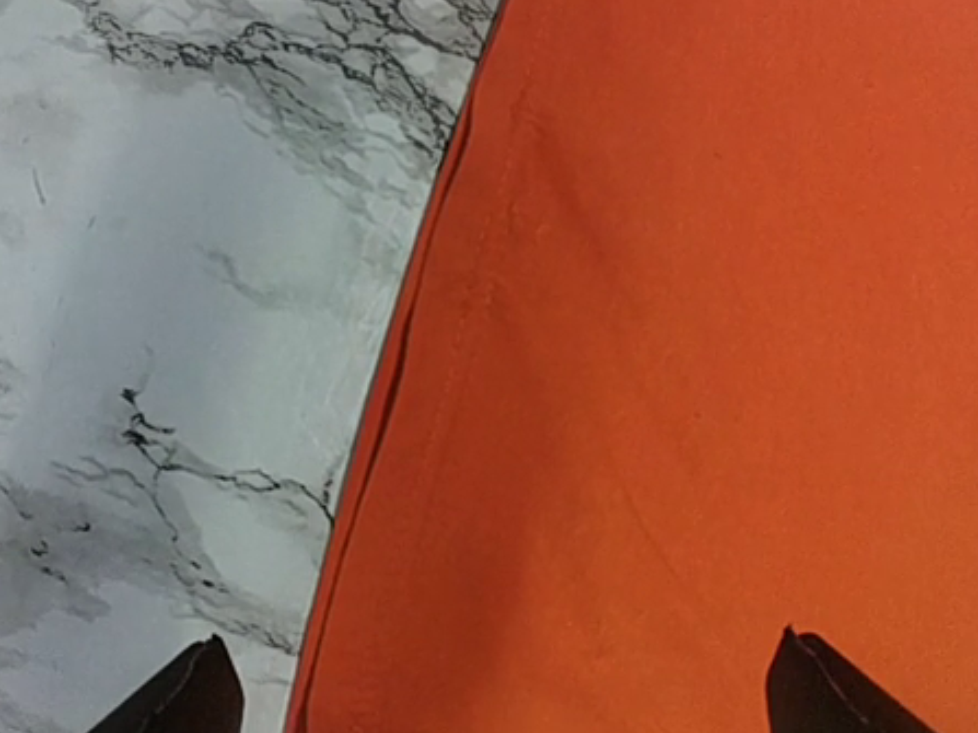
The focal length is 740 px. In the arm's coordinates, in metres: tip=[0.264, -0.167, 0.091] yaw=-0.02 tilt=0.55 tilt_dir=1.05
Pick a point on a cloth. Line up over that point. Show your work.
Cloth: at (786, 327)
Going straight down, the gripper lands at: (410, 538)
Offset right in the picture: about 0.111 m
Offset up in the picture: about 0.050 m
Picture right, in the arm's axes = (cos(yaw), sin(yaw)) = (cos(-0.02), sin(-0.02)) = (1.000, -0.020)
Picture up, in the arm's axes = (-sin(yaw), cos(yaw)) = (0.020, 1.000)
Move = offset right * picture right + offset up * picture up = 0.111 * (1.000, -0.020) + 0.050 * (0.020, 1.000) = (0.112, 0.048) m
New position = tip + move = (0.264, -0.167) + (0.112, 0.048) = (0.376, -0.119) m
Length of the move = sqrt(0.112^2 + 0.048^2) = 0.122 m
Lined up to begin with (within 0.02 m)? 0.122 >= 0.02, so no
